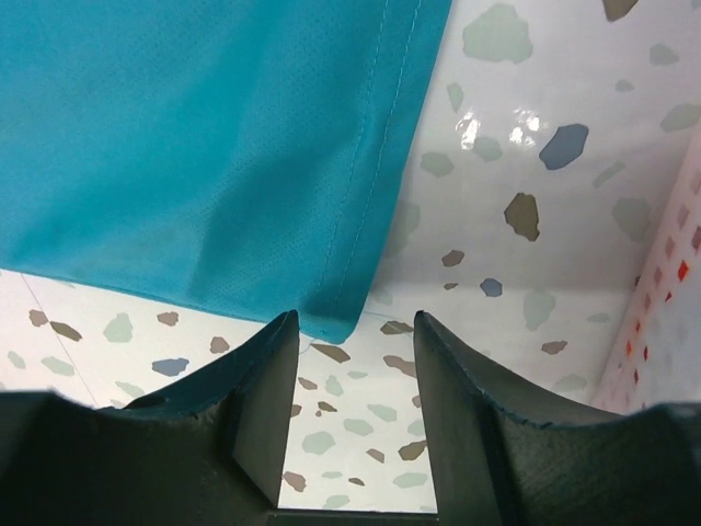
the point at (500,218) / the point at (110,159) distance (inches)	5.3
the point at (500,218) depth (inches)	5.9
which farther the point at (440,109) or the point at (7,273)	point at (7,273)
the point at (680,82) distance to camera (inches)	4.8
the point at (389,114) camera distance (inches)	5.2
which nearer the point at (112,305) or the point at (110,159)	point at (110,159)
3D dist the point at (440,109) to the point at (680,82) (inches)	2.7
